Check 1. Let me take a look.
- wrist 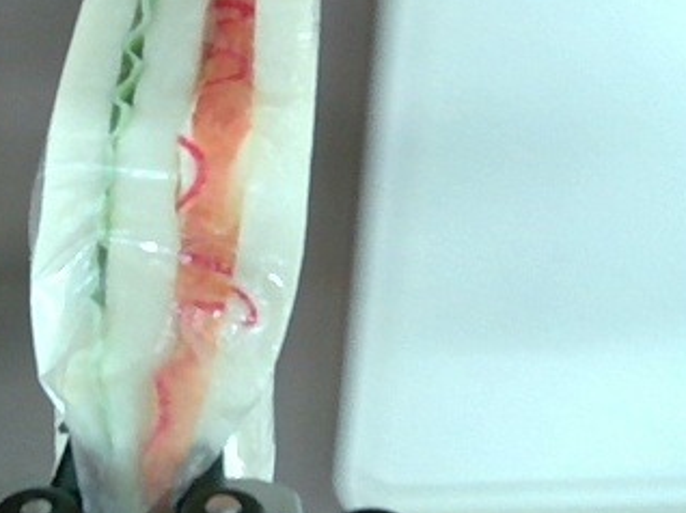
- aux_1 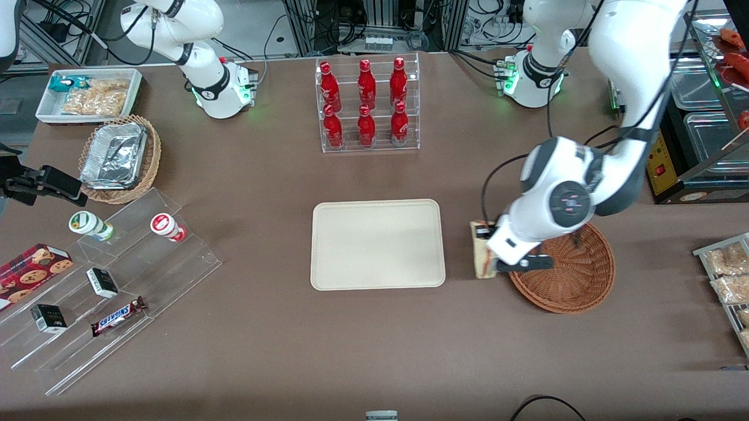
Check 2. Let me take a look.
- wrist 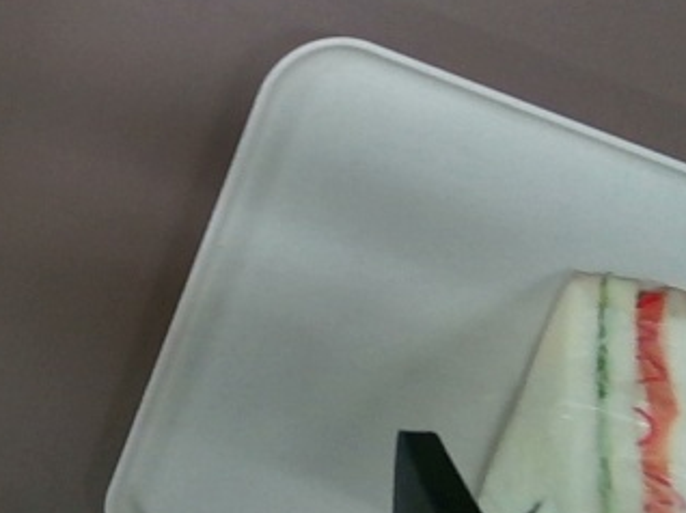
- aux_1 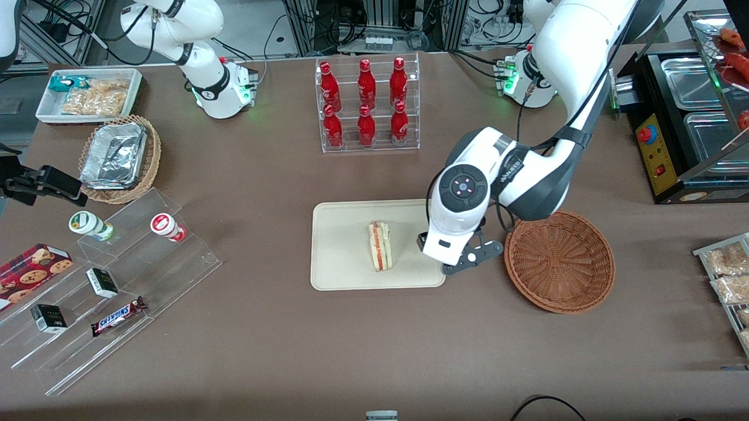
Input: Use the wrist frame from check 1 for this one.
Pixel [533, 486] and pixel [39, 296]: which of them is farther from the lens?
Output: Pixel [533, 486]
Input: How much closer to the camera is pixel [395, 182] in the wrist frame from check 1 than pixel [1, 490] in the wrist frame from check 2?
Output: 72 mm
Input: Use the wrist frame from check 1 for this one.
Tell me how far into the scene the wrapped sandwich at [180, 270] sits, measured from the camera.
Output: 130 mm
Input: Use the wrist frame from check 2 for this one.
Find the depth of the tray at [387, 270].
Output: 363 mm
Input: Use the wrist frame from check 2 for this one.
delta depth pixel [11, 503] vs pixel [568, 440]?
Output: 68 mm
